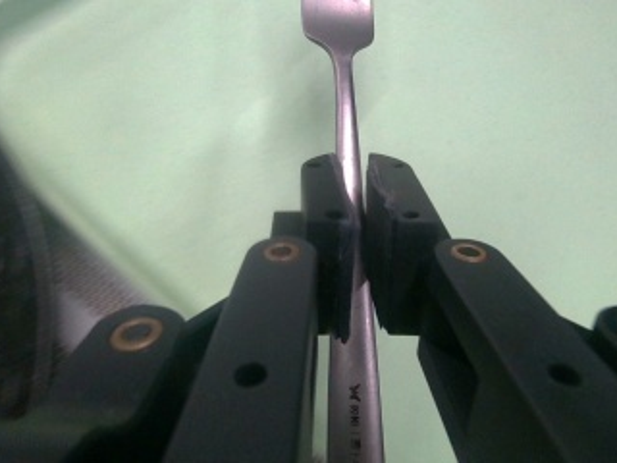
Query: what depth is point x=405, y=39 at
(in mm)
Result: 186 millimeters
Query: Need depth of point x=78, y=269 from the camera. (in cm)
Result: 13.9 centimeters
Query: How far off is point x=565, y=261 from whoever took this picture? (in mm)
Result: 172 millimeters
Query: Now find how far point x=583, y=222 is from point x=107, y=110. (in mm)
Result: 199 millimeters
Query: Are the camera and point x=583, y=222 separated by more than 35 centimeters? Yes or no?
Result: No
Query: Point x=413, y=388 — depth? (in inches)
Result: 5.7 inches
